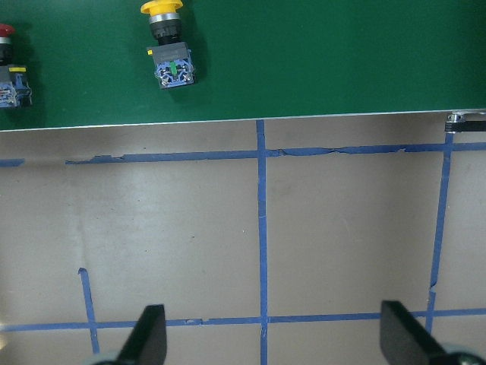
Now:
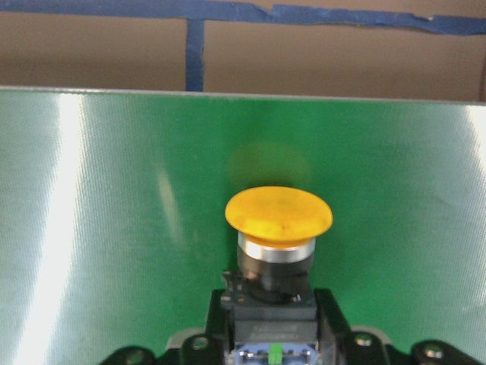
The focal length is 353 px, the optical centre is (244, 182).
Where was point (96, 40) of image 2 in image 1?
out of view
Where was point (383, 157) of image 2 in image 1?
out of view
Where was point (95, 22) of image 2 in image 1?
out of view
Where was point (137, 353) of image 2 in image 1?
on the gripper
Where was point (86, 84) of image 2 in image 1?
out of view
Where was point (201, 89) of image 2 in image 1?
out of view
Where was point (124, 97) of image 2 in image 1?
out of view
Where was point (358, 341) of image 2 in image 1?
on the gripper
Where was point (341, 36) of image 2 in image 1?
out of view
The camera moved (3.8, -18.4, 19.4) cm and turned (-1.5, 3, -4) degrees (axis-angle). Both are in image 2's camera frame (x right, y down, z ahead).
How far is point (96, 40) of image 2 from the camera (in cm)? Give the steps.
Match in image 1: out of view, so can't triangulate
Depth by eye ≈ 19.5 cm
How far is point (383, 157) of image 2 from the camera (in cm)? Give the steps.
Match in image 1: out of view, so can't triangulate
Depth by eye ≈ 14.9 cm
